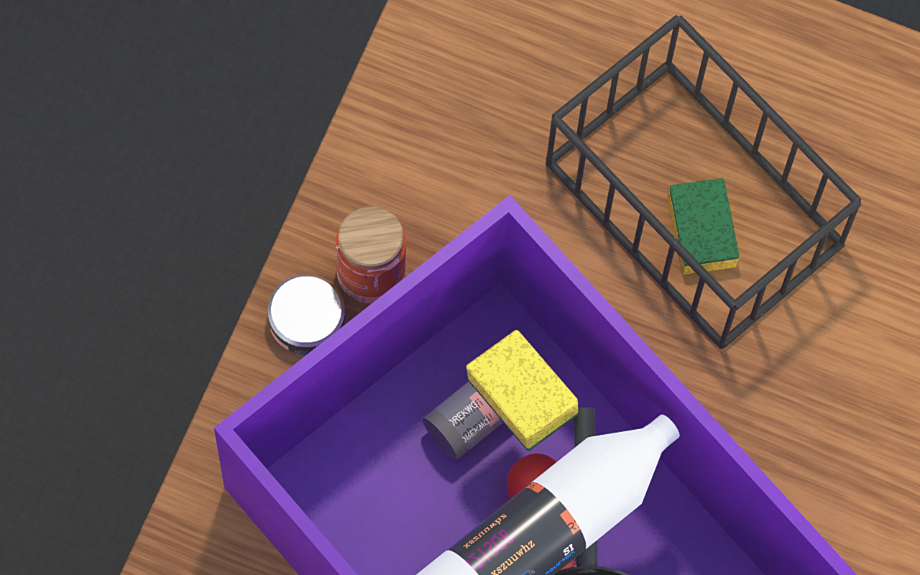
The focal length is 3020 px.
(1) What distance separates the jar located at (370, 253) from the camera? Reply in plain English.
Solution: Depth: 3.27m.
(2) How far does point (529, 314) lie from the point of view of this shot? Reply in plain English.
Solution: Around 3.37m.
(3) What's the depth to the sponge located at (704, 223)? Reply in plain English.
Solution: It's 3.38m away.
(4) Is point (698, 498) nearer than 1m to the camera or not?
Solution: No.
